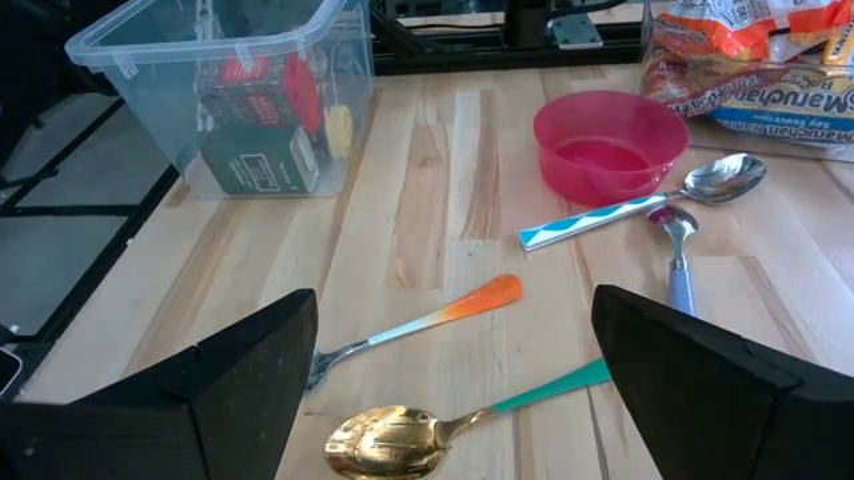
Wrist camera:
Rotating the image by a half turn, which half holds the pink bowl at pixel (611, 138), right or left?
=> left
With y pointing up, when moving the mouse from the gold-bowled spoon at pixel (390, 444) to the striped teal-and-white handle, is the vertical offset negative or positive?
=> positive
As the camera sees it, on which side, right or left, is the gold-bowled spoon at pixel (390, 444) free to be touched without a sideways swipe also catching the striped teal-and-white handle?
=> left
Which direction, left or right, in the image should the gold-bowled spoon at pixel (390, 444) be carried to place it onto the striped teal-and-white handle?
=> right
If the gripper always grabs whichever remaining object is closest to the camera, would it grab the striped teal-and-white handle earlier than the gold-bowled spoon at pixel (390, 444)?
=> no
